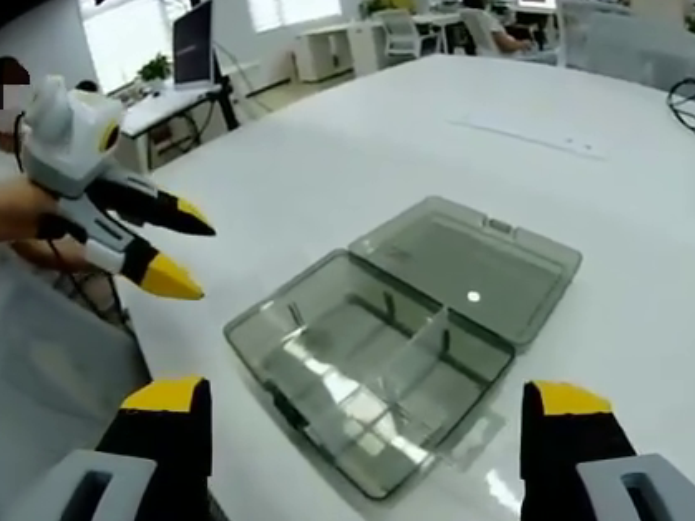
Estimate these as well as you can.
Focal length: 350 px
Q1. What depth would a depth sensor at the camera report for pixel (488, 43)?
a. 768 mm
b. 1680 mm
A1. b

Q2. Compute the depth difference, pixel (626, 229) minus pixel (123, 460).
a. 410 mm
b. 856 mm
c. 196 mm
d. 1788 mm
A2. c

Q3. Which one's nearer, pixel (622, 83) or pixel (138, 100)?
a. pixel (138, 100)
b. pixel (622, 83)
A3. b

